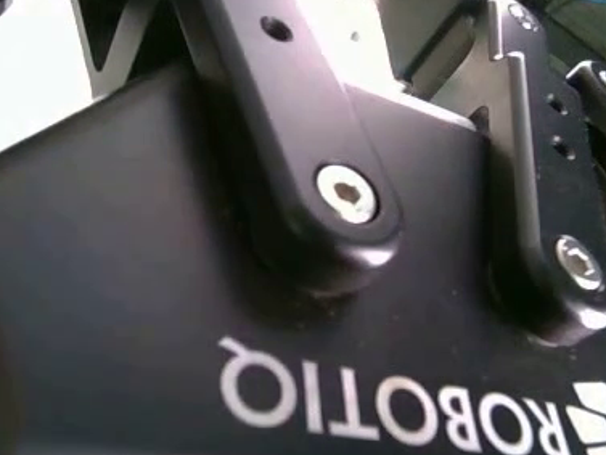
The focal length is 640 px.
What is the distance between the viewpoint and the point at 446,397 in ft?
0.246

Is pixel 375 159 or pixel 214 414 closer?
pixel 214 414

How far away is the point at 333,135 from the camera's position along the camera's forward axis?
0.081 meters

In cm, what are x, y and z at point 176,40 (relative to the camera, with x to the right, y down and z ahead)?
(-2.0, -2.9, 10.0)

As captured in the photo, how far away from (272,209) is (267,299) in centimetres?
1.0

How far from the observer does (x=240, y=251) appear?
0.074m

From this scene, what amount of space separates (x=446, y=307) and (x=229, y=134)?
3.6 cm

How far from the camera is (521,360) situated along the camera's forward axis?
0.084m

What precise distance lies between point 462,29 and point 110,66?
0.078 meters

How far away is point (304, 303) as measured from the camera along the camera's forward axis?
0.241ft

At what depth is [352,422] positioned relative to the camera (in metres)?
0.068

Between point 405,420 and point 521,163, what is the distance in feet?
0.160

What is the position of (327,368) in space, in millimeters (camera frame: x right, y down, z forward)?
(3, 16, 70)

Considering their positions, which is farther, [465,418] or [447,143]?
[447,143]

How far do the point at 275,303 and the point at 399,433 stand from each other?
2.0 centimetres

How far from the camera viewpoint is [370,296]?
7.8cm

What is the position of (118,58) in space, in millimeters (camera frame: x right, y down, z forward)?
(-32, -29, 111)

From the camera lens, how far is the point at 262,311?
0.231 ft

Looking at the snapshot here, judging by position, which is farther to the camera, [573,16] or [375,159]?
[573,16]

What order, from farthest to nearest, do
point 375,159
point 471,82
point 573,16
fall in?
point 573,16, point 471,82, point 375,159

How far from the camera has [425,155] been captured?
10.0 cm

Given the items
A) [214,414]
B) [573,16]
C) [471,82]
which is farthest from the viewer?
[573,16]

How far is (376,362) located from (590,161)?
0.061 metres
